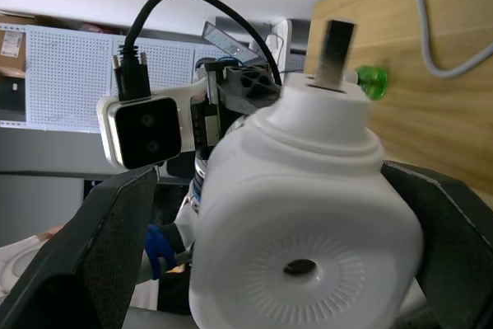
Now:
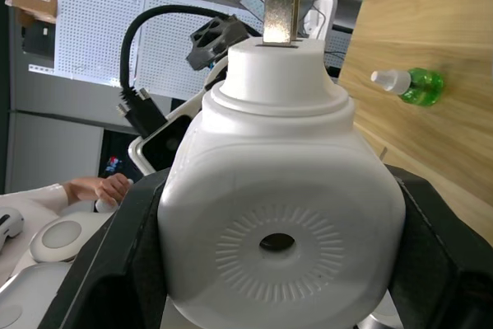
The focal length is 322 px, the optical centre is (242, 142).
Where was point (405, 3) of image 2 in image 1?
[346, 14]
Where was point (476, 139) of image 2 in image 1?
[420, 119]
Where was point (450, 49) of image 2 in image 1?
[387, 45]
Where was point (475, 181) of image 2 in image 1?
[426, 157]
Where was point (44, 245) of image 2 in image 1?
[14, 274]
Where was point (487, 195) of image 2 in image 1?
[438, 167]
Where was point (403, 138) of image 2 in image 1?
hidden
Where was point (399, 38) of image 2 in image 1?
hidden
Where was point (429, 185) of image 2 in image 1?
on the gripper
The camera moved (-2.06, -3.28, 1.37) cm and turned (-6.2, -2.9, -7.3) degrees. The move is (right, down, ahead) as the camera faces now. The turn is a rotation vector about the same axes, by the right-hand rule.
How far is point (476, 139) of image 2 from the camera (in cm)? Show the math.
Match in image 1: (420, 119)
Lens distortion: small
With the camera's turn undone = (420, 119) rotated by (6.2, 2.9, 7.3) degrees = (448, 107)
Disparity in y = 107 - 139 = -32 px
Pixels from centre = 107 - 142 = -35 px
Depth = (focal length × move down - pixels from centre × move ahead) / disparity = (322 × (-3.28) - (-35) × 1.37) / (-32) = (-1056.16 - (-47.95)) / (-32) = -1008.21 / (-32) = 31.5 cm
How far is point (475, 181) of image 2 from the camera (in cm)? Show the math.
Match in image 1: (426, 157)
Lens distortion: small
With the camera's turn undone = (426, 157) rotated by (6.2, 2.9, 7.3) degrees = (446, 147)
Disparity in y = 147 - 181 = -34 px
Pixels from centre = 147 - 142 = 5 px
Depth = (focal length × move down - pixels from centre × move ahead) / disparity = (322 × (-3.28) - 5 × 1.37) / (-34) = (-1056.16 - 6.85) / (-34) = -1063.01 / (-34) = 31.3 cm
